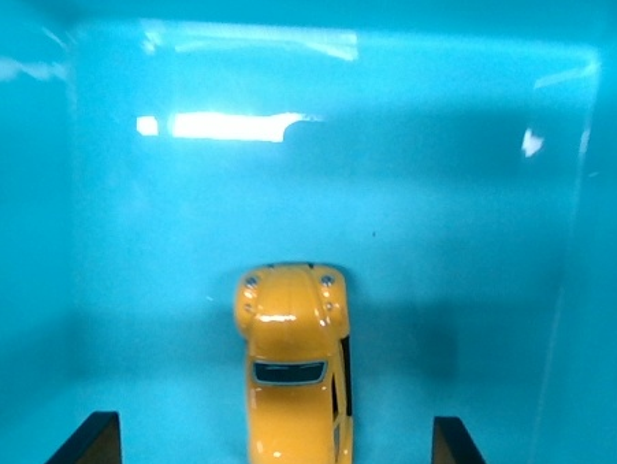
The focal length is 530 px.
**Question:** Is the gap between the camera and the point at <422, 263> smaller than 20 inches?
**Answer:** Yep

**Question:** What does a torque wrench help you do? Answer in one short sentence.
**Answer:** It helps you tighten a bolt or nut to a specific torque.

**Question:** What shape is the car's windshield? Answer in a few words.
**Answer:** Roughly rectangular, with rounded corners.

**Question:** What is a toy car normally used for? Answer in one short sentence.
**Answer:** It is normally used for play, such as rolling it along the floor.

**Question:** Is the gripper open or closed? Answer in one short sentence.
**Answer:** The gripper is open.

